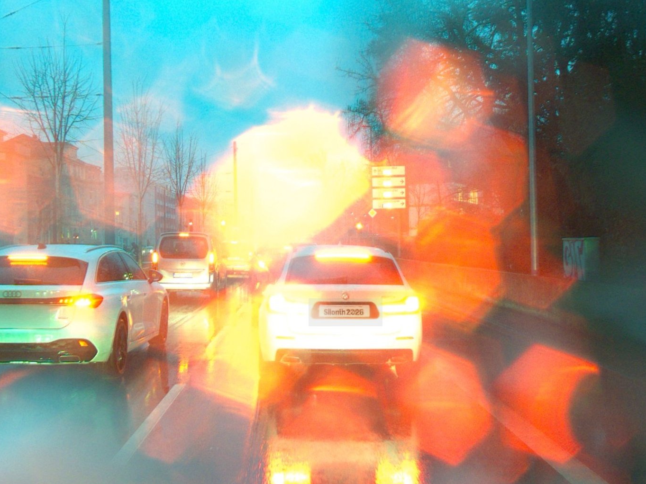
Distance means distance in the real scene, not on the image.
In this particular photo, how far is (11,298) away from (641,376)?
6804mm

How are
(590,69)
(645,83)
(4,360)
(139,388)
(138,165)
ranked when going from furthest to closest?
1. (138,165)
2. (590,69)
3. (645,83)
4. (139,388)
5. (4,360)

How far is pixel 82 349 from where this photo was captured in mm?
7605

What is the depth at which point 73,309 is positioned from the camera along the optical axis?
7.67m

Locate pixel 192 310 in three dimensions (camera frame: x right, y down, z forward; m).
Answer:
(-3.48, 1.74, 20.39)

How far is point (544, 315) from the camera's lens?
14.7m

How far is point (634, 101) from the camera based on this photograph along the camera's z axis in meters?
11.9

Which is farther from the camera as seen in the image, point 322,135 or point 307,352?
point 322,135

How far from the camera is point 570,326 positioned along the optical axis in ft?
43.9

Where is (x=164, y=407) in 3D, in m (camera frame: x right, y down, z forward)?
(-1.52, 1.52, 7.32)

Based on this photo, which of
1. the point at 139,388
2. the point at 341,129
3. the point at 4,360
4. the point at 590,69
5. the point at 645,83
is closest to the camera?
the point at 4,360

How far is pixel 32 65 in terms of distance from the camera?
18.8m

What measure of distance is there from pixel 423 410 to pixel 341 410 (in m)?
0.83

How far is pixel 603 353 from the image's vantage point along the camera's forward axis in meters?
10.3

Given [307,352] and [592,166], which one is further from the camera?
[592,166]

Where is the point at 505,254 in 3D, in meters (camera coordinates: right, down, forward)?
(5.57, 0.35, 23.36)

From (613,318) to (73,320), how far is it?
7.90 meters

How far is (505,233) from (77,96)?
42.1 ft

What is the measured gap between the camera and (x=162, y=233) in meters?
20.4

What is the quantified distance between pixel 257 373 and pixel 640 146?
24.3 feet

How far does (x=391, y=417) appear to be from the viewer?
25.5 feet

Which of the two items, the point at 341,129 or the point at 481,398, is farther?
the point at 341,129

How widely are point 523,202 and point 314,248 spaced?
42.3 feet
